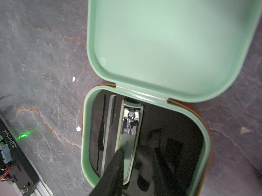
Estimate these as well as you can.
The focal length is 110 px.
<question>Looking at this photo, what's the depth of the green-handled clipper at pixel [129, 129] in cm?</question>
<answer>9.3</answer>
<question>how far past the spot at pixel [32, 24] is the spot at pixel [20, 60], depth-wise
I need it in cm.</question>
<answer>2.7</answer>
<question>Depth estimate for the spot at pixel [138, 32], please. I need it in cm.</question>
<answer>7.3</answer>
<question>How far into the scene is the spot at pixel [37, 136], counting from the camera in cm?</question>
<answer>19.9</answer>
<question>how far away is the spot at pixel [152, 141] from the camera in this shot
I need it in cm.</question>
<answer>9.3</answer>
